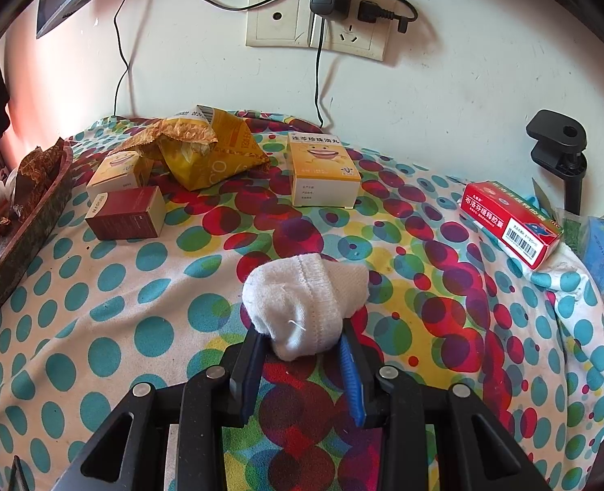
What is the distance between the camera and the small cream box near (117, 172)?
1: 15.1 in
2: 9.9 in
3: 6.5 in
3
Is the polka-dot cloth near (119, 323) set back farther from the camera than the yellow box near (322, 168)?
1: Yes
2: No
2
For this image, determine the depth of the crumpled yellow bag near (203, 153).
1: 1.8 in
2: 1.0 in
3: 6.0 in
4: 3.3 in
3
Which object lies further away from the lens, the spot at (324, 83) or the dark red box near (126, 213)?
1: the spot at (324, 83)
2: the dark red box near (126, 213)
1
distance camera the spot at (378, 385)
1: 2.8 in
2: 5.0 in
1
Okay, the spot at (342, 195) versus the spot at (442, 362): which one's closer to the camera?
1: the spot at (342, 195)
2: the spot at (442, 362)
2
Which has more distance from the camera: the spot at (395, 241) or the spot at (308, 426)?
1: the spot at (395, 241)
2: the spot at (308, 426)
1
